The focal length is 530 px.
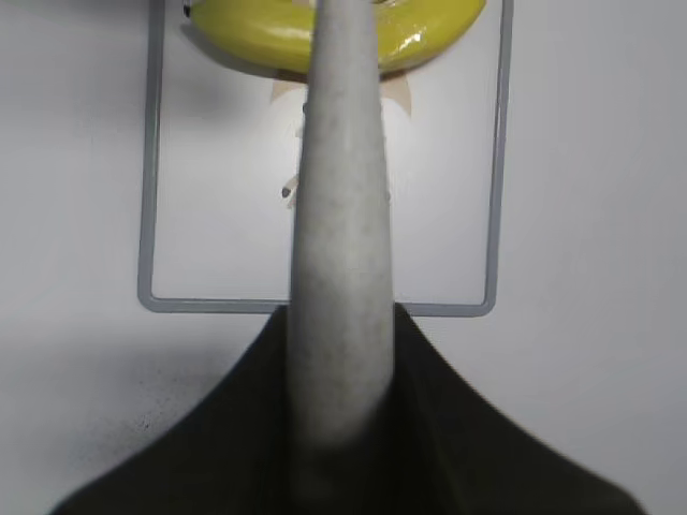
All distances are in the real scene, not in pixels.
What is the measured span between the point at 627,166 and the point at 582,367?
0.451ft

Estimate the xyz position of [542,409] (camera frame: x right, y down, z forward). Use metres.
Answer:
(0.130, 0.114, 0.352)

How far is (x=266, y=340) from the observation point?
0.324 feet

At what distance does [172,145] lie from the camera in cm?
30.6

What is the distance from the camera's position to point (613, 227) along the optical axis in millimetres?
355

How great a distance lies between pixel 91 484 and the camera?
6.0cm

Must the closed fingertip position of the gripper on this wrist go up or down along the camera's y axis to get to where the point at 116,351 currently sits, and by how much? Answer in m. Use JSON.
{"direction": "down", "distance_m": 0.040}

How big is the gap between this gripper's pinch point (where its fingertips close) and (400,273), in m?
0.212

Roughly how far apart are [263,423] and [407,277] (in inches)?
10.28

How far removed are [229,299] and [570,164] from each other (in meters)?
0.236

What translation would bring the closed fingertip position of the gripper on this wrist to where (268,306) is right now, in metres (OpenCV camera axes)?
(-0.045, 0.016, 0.195)

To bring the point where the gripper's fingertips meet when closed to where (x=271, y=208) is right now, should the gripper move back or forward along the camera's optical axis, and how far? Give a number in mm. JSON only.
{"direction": "forward", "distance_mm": 194}

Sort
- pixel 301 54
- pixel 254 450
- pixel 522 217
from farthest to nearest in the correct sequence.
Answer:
pixel 522 217 > pixel 301 54 > pixel 254 450

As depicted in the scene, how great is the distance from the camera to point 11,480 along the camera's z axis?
0.978 ft

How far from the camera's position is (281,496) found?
0.084 meters

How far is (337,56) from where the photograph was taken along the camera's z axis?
0.090m

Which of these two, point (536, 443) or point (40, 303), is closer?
point (536, 443)

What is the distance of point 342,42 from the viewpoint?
0.090 metres

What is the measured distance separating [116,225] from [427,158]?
7.49 inches

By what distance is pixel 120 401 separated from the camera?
0.308 m

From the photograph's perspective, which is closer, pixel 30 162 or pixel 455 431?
pixel 455 431

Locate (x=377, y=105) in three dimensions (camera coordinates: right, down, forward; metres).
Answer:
(0.006, -0.023, 0.092)

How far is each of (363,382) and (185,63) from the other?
0.890 feet

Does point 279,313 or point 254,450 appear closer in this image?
point 254,450

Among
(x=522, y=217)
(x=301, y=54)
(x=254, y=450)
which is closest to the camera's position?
(x=254, y=450)

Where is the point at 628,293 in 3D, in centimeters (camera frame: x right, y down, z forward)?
(19.1, 3.8, 35.8)

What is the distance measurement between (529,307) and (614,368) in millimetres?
75
